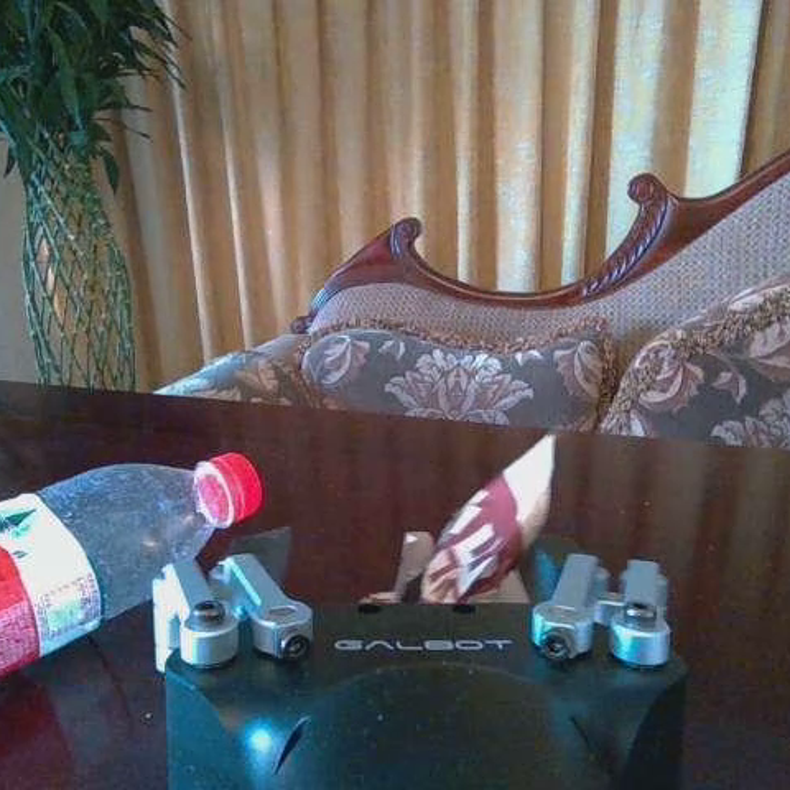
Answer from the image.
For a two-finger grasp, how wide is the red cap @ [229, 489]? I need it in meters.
0.030
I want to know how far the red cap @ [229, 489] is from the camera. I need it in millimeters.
298
